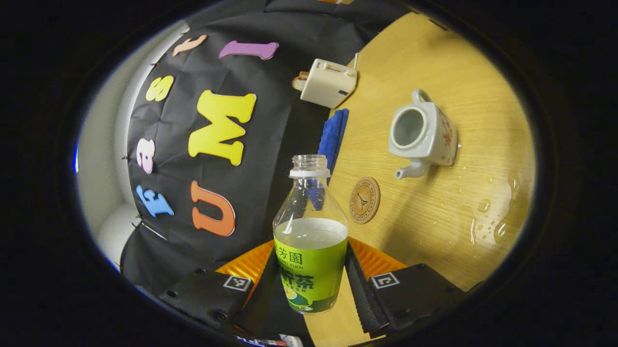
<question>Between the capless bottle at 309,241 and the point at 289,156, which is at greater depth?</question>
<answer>point at 289,156</answer>
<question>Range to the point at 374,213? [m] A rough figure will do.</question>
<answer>0.20</answer>
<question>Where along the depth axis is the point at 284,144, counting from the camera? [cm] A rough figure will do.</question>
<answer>58</answer>
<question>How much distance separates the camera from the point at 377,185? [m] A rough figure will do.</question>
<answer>0.22</answer>
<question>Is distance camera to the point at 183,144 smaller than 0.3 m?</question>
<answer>No</answer>
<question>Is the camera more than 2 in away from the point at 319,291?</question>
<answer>Yes</answer>
